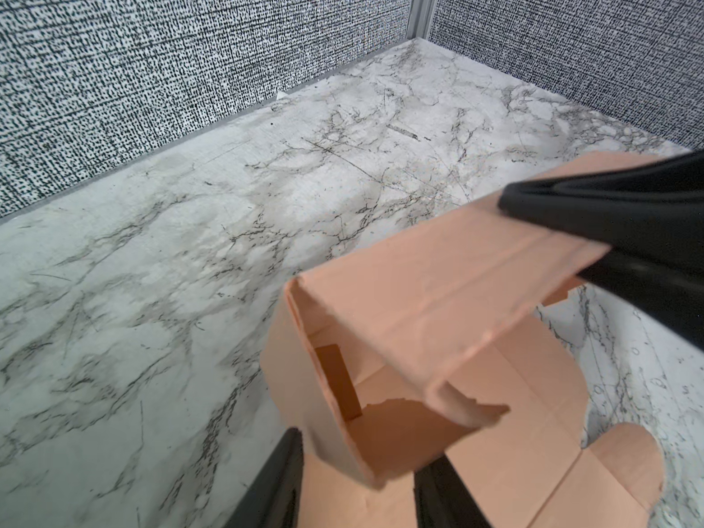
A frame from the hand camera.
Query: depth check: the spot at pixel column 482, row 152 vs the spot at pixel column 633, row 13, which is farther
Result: spot at pixel column 633, row 13
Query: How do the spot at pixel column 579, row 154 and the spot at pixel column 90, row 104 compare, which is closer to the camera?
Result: spot at pixel column 90, row 104
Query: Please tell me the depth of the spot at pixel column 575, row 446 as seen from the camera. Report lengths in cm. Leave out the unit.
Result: 18.4
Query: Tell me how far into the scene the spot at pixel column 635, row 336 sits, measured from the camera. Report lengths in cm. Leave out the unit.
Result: 23.3
